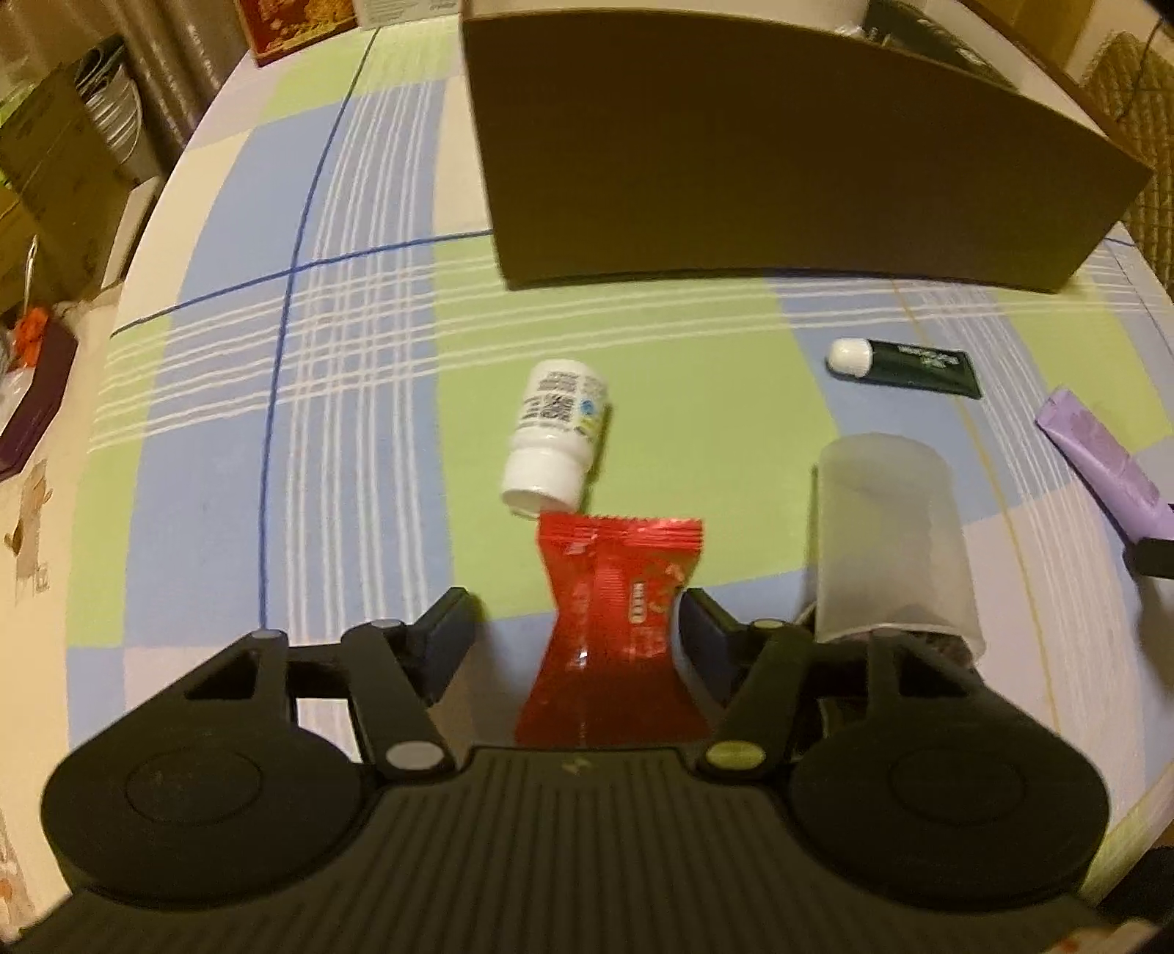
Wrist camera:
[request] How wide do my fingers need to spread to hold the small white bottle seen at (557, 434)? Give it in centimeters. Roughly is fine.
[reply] 3 centimeters wide.
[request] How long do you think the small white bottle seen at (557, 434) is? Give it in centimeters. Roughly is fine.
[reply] That's around 5 centimeters.
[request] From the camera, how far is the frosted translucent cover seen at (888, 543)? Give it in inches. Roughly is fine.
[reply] 5 inches, roughly.
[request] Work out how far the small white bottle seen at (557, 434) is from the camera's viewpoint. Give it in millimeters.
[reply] Its depth is about 164 millimeters.
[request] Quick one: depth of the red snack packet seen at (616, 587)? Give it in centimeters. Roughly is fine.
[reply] It's about 15 centimeters away.
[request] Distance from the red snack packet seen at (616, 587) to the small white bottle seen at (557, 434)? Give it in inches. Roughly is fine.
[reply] I'd say 2 inches.
